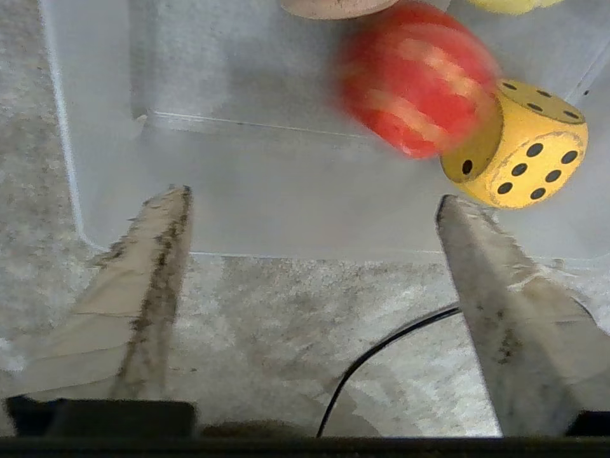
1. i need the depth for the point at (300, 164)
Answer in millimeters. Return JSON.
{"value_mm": 228}
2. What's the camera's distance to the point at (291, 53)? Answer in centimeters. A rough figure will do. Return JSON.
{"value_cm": 19}
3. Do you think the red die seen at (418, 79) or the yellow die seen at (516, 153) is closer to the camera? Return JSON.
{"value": "red die"}
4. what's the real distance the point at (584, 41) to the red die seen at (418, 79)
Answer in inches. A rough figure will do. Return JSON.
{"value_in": 4}
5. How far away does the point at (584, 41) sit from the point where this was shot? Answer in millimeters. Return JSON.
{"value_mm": 209}
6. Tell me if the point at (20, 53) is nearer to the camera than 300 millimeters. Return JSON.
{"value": true}
